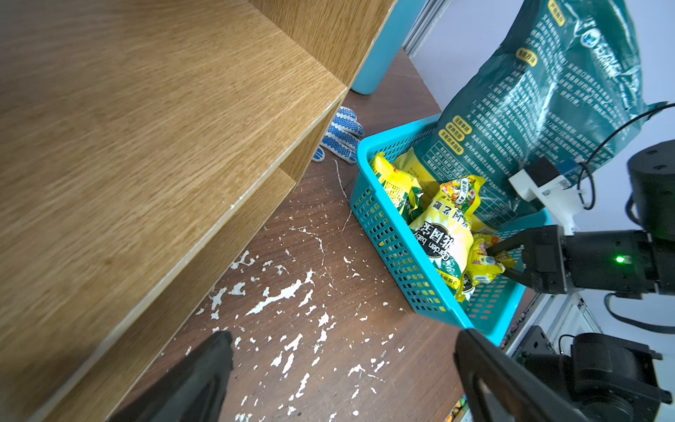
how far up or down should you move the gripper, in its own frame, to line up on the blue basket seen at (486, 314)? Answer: 15.2 centimetres down
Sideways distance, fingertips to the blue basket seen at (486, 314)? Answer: 18.0 centimetres right
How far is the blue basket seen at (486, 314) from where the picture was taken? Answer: 29.0 centimetres
